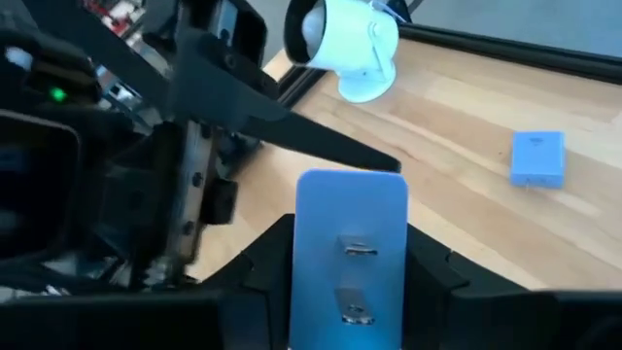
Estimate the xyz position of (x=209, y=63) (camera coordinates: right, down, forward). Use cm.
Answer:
(-3.4, -3.7, 10.5)

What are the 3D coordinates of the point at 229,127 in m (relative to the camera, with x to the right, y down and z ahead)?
(-0.027, -0.015, 0.106)

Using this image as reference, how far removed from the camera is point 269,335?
2.60 inches

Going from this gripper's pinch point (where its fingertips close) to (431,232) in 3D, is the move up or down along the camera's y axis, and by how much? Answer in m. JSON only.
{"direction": "down", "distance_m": 0.052}

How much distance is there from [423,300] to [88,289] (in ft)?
0.391

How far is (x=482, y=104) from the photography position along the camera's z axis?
1.398 feet

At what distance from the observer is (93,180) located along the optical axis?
11.2 centimetres

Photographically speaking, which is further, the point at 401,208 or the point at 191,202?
the point at 191,202

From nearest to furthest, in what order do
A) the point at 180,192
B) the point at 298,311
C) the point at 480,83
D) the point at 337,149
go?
the point at 298,311 < the point at 337,149 < the point at 180,192 < the point at 480,83

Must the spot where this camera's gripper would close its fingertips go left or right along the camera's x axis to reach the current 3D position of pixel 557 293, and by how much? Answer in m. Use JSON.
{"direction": "right", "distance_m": 0.019}

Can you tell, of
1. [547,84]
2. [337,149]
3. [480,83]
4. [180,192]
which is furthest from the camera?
[480,83]

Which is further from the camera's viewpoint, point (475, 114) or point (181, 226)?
point (475, 114)

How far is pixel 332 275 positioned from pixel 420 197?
1.155ft

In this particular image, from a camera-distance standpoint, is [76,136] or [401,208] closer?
[401,208]

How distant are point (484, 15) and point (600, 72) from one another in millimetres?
1596

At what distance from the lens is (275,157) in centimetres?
57.3

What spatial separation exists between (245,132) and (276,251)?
0.152 ft

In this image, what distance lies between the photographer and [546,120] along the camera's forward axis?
374 millimetres

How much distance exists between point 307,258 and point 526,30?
1.872 metres

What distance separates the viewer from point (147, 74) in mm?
306

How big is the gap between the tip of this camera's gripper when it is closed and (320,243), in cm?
3.3

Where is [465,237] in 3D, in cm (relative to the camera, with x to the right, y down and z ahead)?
(17.4, 7.3, 35.3)

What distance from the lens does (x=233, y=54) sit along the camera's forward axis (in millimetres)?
124

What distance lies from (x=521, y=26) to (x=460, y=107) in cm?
147.1

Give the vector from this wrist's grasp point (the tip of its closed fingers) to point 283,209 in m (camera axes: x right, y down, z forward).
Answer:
(-0.053, 0.039, 0.393)

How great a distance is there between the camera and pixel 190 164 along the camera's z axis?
0.128 m

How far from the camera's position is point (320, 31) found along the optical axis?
42.8 cm
